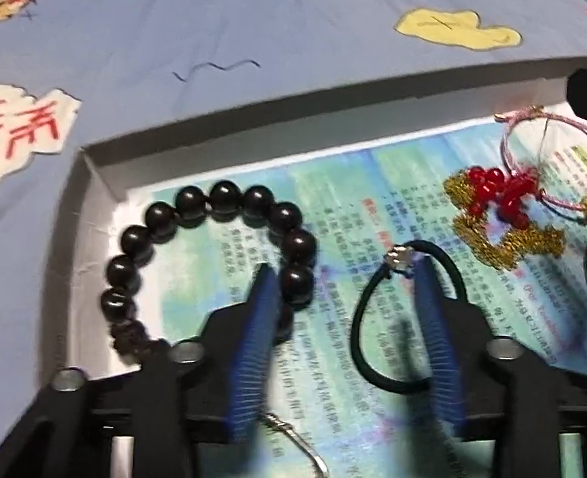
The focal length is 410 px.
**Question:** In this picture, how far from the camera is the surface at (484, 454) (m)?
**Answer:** Roughly 0.112 m from the viewpoint.

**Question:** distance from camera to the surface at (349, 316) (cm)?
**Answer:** 14.6 cm.

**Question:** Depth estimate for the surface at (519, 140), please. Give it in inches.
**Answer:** The camera is 7.6 in from the surface at (519, 140).

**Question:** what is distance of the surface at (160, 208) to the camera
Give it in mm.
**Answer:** 166 mm.

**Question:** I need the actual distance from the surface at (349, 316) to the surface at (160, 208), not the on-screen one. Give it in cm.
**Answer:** roughly 8.7 cm

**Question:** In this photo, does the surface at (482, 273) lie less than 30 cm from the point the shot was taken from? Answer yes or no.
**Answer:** Yes.

